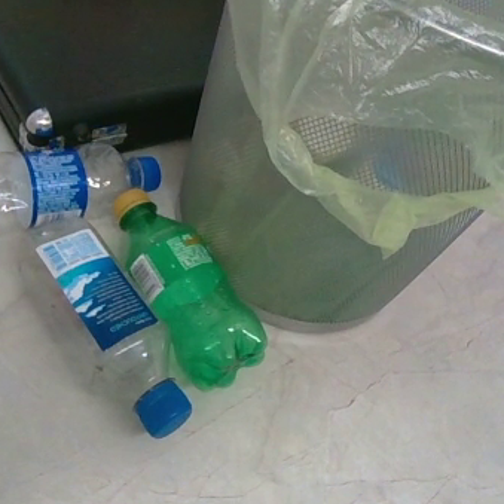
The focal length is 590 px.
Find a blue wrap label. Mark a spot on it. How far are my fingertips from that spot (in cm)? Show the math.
Where the fingertips would meet: pixel (253, 410), depth ≈ 9.3 cm
Blue wrap label: pixel (106, 302), depth ≈ 36.8 cm
Ahead = object depth − fingertip depth = 36.8 − 9.3 = 27.5 cm
Right of the fingertips ≈ -9.1 cm
Down from the fingertips ≈ 3.6 cm
Distance = √(ahead² + right² + down²) = √(27.5² + (-9.1)² + 3.6²) = 29.2 cm
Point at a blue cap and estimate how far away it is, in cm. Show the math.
Position in the image: (162, 409)
Opposite edges: (143, 424), (184, 393)
Span in pixels = √((184 − 143)² + (424 − 393)²) = 51 px
True span ≈ 2.9 cm
Depth = focal length × true span ÷ span in pixels = 590 × 2.9 ÷ 51 = 33.5 cm
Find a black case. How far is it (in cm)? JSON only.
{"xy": [84, 60], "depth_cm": 50.6}
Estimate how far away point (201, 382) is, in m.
0.387
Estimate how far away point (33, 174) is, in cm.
41.7
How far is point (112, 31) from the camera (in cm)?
54.6
